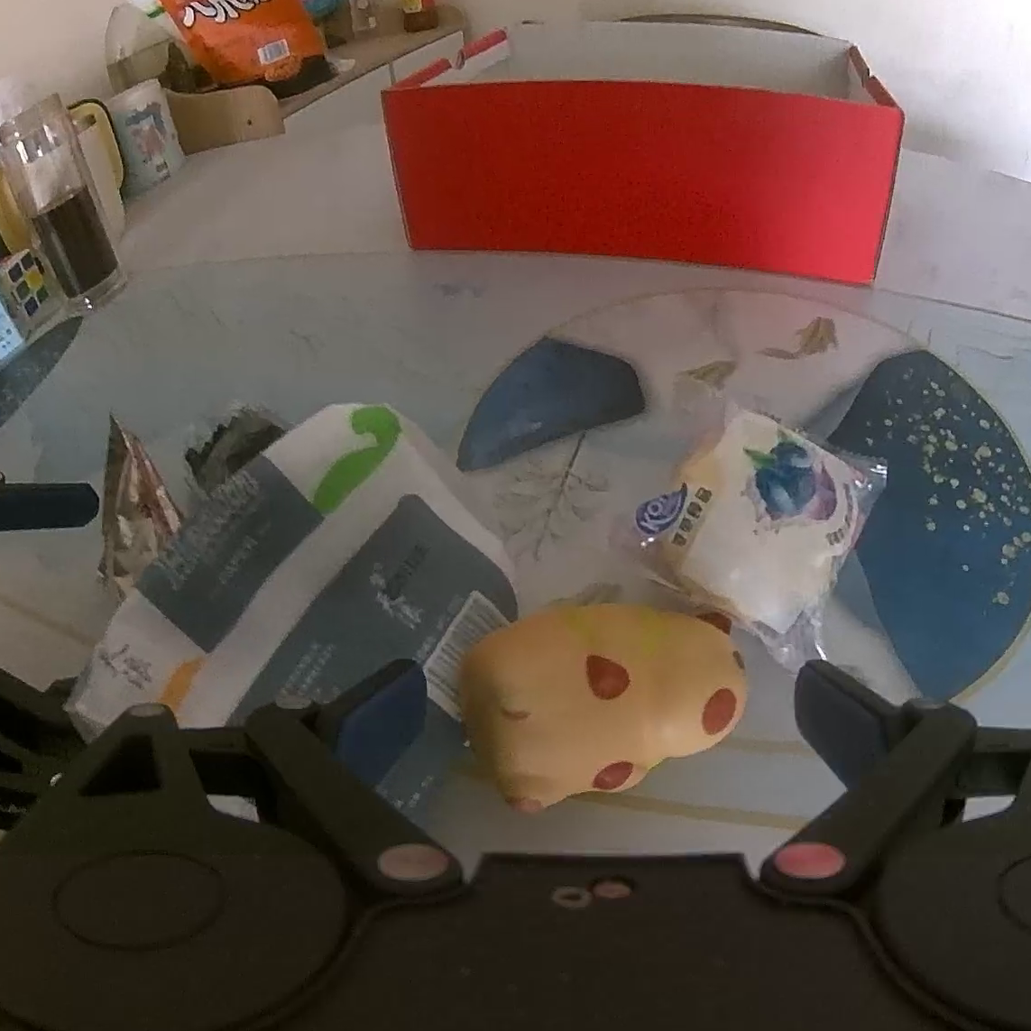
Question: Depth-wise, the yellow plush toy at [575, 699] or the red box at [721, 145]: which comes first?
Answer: The yellow plush toy.

